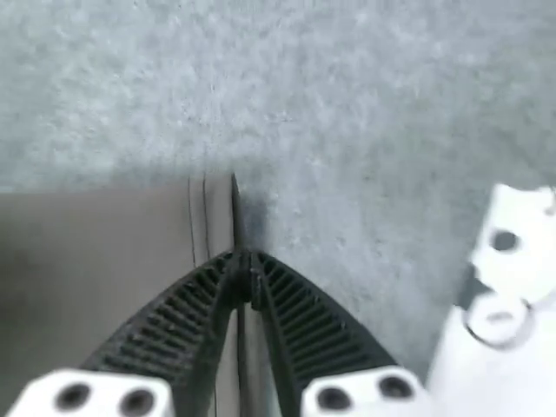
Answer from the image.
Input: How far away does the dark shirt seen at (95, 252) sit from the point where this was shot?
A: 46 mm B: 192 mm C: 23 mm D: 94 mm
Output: B
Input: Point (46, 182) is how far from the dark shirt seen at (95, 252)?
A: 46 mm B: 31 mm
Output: A
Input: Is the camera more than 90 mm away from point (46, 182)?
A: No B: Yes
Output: B
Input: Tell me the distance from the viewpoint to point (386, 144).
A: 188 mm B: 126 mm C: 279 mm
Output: A
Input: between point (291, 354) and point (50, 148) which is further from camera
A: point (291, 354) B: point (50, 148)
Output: B
